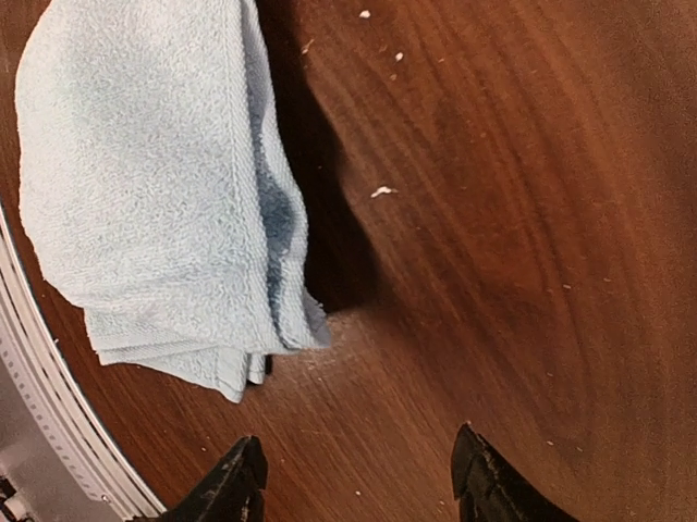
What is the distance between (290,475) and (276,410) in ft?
0.144

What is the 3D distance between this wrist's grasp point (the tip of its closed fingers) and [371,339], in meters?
0.054

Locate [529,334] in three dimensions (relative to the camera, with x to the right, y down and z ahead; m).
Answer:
(0.066, 0.028, 0.126)

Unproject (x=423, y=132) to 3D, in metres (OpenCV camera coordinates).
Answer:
(0.024, -0.043, 0.120)

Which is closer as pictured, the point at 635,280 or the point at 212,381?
the point at 635,280

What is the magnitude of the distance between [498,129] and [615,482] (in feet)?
0.582

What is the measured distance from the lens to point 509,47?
0.106 meters

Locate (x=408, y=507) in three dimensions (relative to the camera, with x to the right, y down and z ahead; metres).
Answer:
(0.028, 0.126, 0.157)

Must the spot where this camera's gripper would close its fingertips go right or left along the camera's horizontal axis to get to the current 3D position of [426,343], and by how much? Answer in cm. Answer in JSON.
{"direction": "right", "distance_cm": 2.6}

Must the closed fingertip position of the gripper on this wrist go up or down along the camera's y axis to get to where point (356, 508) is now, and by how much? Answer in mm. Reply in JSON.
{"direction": "down", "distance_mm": 77}

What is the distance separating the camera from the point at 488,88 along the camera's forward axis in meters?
0.112

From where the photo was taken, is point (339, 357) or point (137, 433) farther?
point (137, 433)

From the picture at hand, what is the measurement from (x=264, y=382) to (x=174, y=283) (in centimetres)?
6.6

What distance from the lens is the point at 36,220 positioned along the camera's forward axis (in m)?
0.131

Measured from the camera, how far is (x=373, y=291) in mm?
136

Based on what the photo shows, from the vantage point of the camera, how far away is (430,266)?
0.130 meters

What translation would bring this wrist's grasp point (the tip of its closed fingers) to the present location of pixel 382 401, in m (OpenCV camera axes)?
(0.010, 0.005, 0.054)

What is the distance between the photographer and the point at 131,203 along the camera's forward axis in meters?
0.114

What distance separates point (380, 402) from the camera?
5.75 inches

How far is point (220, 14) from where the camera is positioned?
4.12 inches

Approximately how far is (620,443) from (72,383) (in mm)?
336

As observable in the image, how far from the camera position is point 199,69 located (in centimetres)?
10.9

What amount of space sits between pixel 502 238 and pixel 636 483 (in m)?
0.155

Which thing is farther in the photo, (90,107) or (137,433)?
(137,433)

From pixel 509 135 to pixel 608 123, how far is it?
3.9cm

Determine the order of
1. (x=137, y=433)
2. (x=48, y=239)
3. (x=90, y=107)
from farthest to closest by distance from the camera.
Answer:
(x=137, y=433) > (x=48, y=239) > (x=90, y=107)

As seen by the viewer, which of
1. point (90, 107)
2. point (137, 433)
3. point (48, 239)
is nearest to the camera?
point (90, 107)
